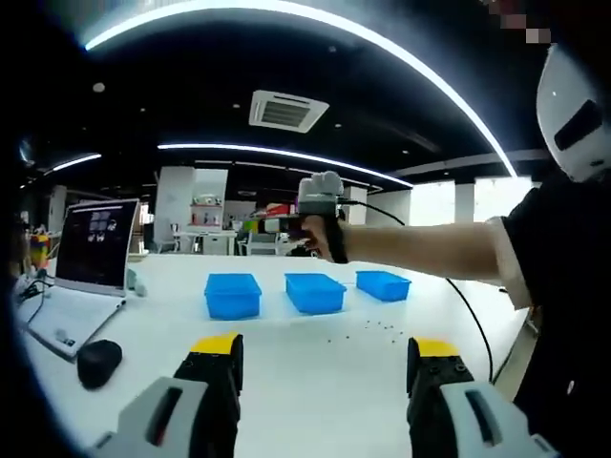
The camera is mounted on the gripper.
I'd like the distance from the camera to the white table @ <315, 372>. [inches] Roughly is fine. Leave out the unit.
9
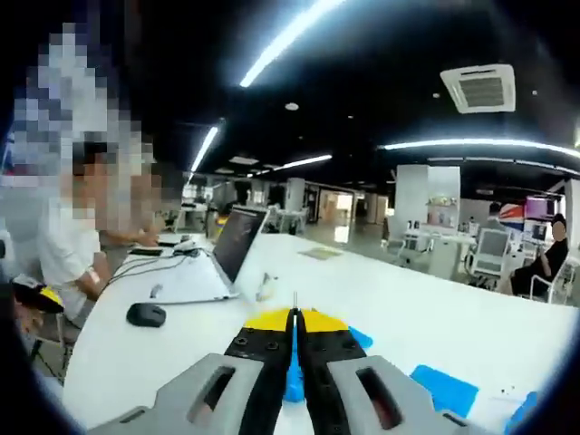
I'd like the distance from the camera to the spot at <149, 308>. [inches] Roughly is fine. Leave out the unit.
11
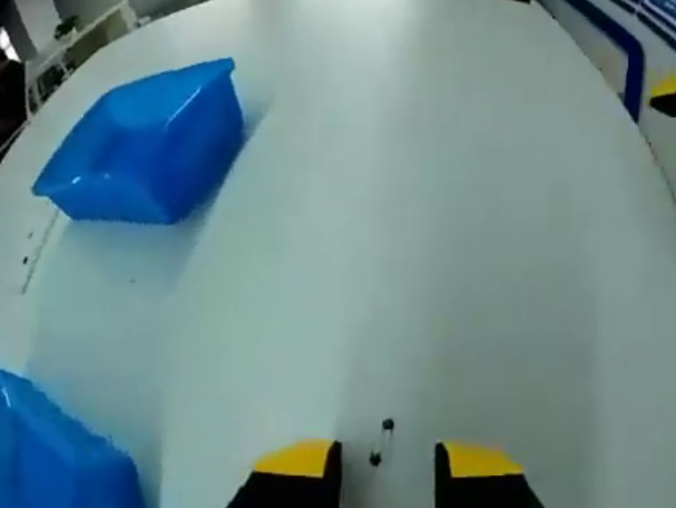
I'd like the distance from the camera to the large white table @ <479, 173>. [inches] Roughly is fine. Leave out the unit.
7
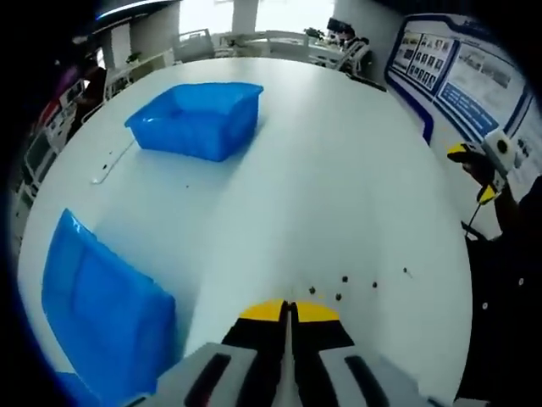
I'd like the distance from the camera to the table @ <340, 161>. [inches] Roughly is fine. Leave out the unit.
8
